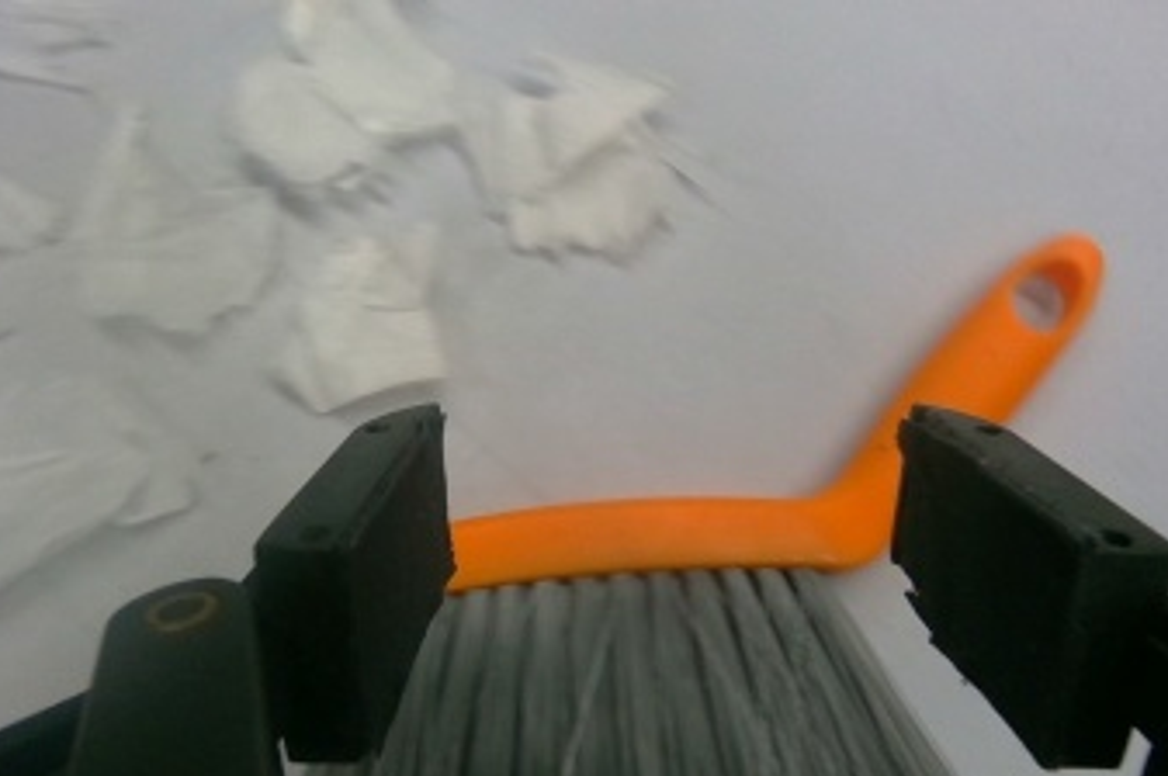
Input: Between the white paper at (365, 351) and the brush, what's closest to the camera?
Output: The brush
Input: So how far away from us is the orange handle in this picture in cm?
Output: Roughly 16.7 centimetres
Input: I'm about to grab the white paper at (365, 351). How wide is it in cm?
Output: Roughly 3.4 centimetres
